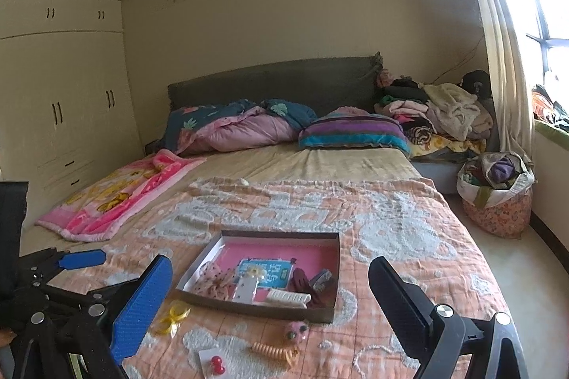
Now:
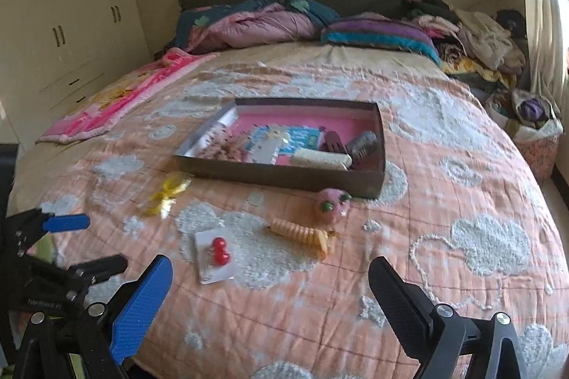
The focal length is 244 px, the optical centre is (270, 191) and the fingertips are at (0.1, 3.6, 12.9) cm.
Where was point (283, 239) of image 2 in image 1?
[261, 356]
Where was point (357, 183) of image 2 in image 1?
[315, 315]
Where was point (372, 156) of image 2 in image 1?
[329, 288]
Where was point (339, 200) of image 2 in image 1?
[299, 330]
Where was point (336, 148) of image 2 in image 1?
[302, 283]
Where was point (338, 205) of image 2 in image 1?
[299, 334]
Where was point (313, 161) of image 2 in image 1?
[282, 301]
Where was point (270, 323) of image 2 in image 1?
out of view
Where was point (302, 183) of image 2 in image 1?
[274, 315]
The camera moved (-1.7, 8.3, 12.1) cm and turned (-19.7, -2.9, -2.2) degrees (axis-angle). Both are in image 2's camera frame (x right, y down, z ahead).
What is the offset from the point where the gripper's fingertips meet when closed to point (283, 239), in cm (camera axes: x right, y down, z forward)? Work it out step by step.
Match in image 1: (261, 356)
Lens distortion: too large to triangulate
Depth by eye: about 27.0 cm
Right of the camera = (x - centre x) * depth / focal length = (283 - 270) * 27.0 / 244 = 1.4 cm
Down from the camera = (y - centre y) * depth / focal length = (239 - 191) * 27.0 / 244 = 5.3 cm
Offset = (right, down, depth) - fingertips = (1.4, 5.3, 27.0) - (0.1, 3.6, 12.9) = (1.3, 1.7, 14.1) cm
Between the fingers? no
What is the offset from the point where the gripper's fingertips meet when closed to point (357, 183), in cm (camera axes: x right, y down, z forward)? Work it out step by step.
Match in image 1: (315, 315)
Lens distortion: too large to triangulate
Depth by eye: about 27.9 cm
Right of the camera: about 10.4 cm
Down from the camera: about -0.9 cm
Offset = (right, down, depth) - fingertips = (10.4, -0.9, 27.9) - (0.1, 3.6, 12.9) = (10.3, -4.5, 15.0) cm
Between the fingers? no
